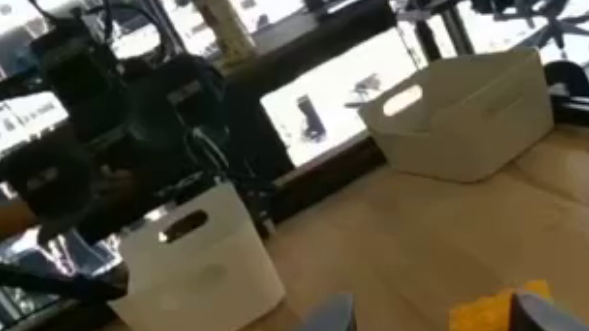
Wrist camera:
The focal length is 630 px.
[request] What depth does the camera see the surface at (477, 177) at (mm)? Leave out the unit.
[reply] 586
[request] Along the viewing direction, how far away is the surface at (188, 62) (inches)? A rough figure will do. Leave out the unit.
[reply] 23
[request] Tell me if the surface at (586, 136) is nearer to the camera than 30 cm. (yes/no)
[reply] No
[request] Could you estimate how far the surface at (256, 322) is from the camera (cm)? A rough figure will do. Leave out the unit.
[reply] 56
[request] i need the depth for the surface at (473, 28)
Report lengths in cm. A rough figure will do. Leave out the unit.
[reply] 302
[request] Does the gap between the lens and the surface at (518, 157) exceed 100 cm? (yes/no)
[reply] No
